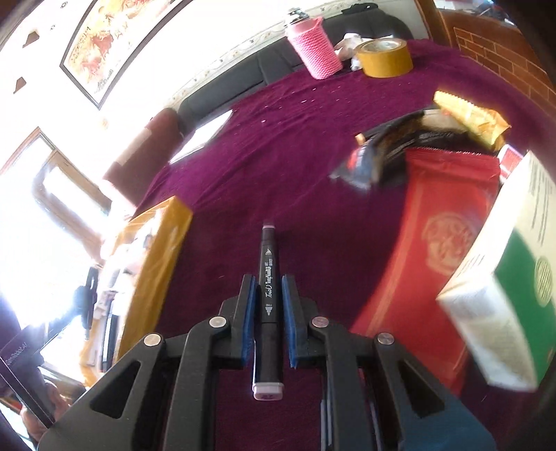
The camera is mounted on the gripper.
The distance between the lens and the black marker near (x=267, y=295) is 11.0 cm.
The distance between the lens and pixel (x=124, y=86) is 135.0 cm.
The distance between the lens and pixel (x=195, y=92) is 140.7 cm.
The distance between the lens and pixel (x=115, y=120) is 165.6 cm.
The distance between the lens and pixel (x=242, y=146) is 36.7 cm.
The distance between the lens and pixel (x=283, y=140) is 30.2 cm.
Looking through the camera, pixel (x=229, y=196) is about 28.8 cm away.
